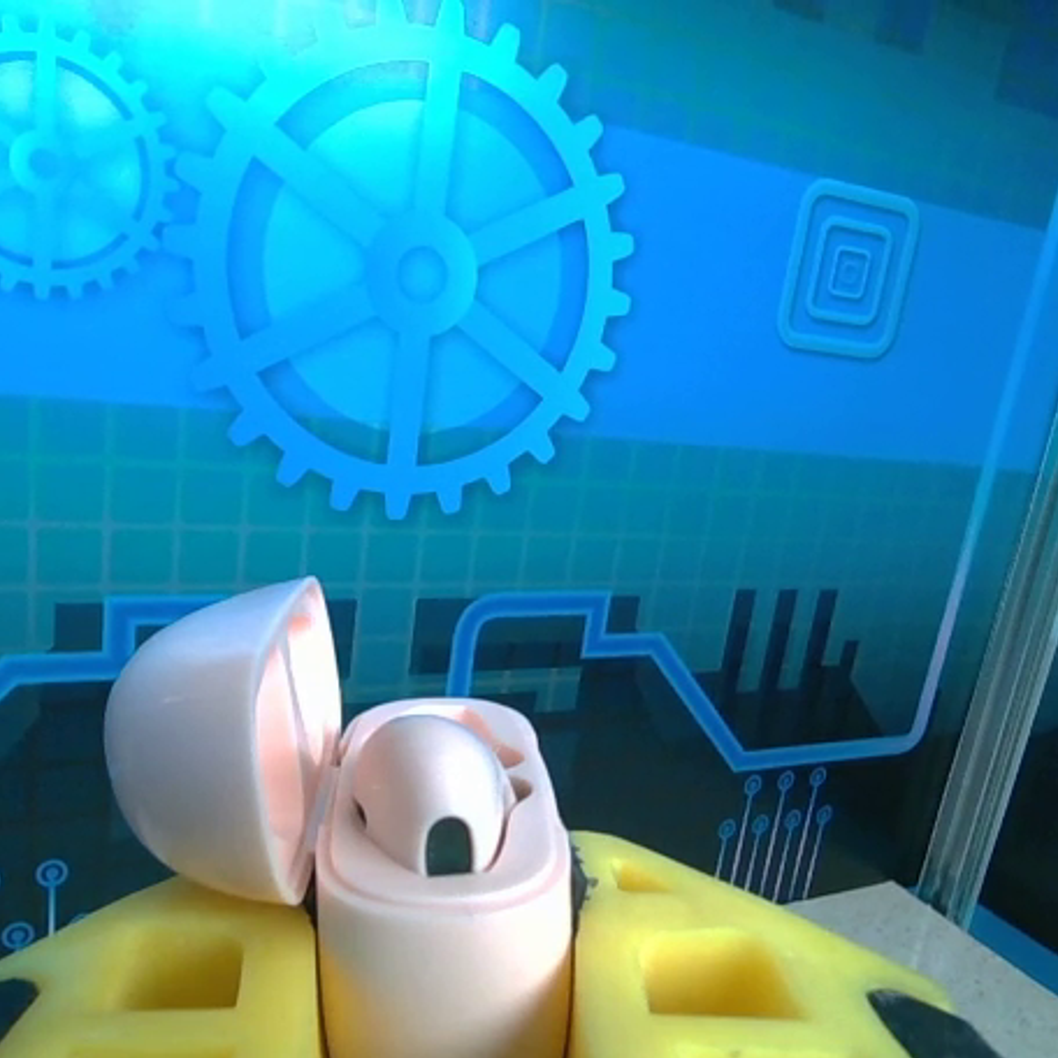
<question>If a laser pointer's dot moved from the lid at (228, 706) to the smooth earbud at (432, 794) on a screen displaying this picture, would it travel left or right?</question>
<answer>Right</answer>
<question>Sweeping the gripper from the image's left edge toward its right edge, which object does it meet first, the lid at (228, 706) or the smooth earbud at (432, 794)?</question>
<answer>The lid</answer>
